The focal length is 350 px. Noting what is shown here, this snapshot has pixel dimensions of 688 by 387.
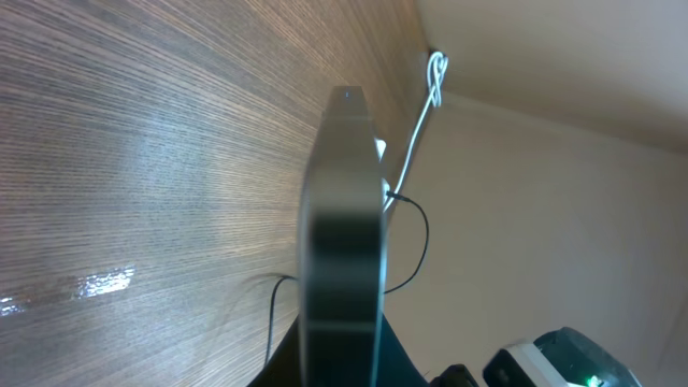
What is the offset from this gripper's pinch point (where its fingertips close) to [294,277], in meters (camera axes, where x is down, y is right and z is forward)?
(0.085, -0.072, 0.403)

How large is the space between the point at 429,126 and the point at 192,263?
2.471 feet

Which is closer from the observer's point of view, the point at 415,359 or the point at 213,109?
the point at 213,109

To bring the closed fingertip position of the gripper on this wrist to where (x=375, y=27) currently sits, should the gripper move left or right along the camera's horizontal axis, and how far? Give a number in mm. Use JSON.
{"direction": "right", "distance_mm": 40}

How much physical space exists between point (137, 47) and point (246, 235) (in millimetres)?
204

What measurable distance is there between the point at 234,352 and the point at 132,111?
0.327m

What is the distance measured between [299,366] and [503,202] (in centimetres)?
87.9

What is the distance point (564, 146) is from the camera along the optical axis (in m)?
0.808

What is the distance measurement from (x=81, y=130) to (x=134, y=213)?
65 millimetres

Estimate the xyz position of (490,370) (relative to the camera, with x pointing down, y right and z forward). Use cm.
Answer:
(12.6, 10.5, 24.8)

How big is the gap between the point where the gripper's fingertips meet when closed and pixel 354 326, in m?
0.038

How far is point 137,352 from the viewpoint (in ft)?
0.890

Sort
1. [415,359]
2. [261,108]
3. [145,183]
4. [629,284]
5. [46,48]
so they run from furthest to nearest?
[415,359]
[629,284]
[261,108]
[145,183]
[46,48]

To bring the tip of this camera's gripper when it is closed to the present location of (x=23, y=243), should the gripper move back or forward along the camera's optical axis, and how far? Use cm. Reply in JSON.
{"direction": "forward", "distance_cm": 7.7}

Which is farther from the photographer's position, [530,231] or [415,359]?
[415,359]

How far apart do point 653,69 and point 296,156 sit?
524mm

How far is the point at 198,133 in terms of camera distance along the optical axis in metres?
0.246

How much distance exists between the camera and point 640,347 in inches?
29.49

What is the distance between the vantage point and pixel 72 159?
17.9 cm

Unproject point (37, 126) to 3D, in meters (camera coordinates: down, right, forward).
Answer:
(-0.032, -0.143, 0.160)

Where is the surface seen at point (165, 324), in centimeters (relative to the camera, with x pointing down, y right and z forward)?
(10.8, -15.0, 28.8)

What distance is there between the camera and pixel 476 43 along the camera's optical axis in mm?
594

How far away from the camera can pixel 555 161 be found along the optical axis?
81.3cm

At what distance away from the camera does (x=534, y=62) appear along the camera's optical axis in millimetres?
588

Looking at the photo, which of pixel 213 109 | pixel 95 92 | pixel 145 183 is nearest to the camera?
pixel 95 92

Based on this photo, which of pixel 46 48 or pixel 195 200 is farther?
pixel 195 200

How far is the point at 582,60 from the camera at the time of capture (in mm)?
528
